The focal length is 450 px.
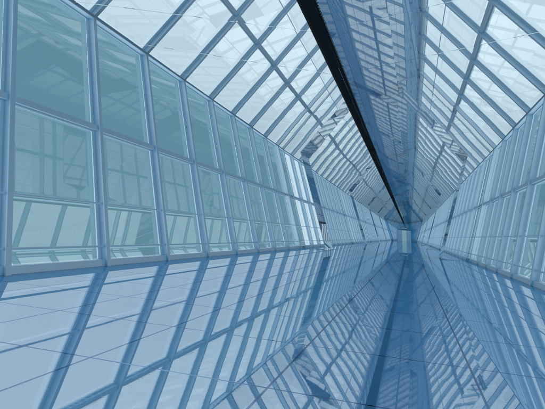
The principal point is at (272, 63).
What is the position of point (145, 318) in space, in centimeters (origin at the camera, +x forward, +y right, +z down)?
(352, -99, 199)

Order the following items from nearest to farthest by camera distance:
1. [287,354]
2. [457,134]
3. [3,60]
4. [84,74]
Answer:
[287,354]
[3,60]
[457,134]
[84,74]

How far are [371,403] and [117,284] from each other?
4.04 meters

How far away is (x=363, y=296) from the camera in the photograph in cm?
566

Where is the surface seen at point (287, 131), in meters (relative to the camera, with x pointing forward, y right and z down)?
(16.67, 0.54, 2.49)

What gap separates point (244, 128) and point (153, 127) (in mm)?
27725

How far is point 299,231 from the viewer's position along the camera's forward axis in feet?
119

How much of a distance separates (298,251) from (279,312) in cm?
1362

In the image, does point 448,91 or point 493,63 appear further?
point 448,91

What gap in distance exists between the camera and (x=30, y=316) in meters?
3.32

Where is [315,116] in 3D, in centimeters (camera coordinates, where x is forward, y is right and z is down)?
(1285, 122, 151)

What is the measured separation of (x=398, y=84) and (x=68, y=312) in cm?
750

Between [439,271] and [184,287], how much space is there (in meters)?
7.97

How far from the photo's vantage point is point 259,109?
13.9 m

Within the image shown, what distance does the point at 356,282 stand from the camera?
723 cm

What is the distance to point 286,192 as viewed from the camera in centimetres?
2070

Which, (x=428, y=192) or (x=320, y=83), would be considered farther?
(x=428, y=192)

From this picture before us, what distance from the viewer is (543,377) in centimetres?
266

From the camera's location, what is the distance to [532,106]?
42.1ft

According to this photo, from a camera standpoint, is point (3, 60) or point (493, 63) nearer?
point (3, 60)

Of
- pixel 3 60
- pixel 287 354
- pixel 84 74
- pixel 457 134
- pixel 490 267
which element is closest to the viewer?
pixel 287 354

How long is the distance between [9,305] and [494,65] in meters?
8.85

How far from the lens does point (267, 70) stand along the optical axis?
948 cm
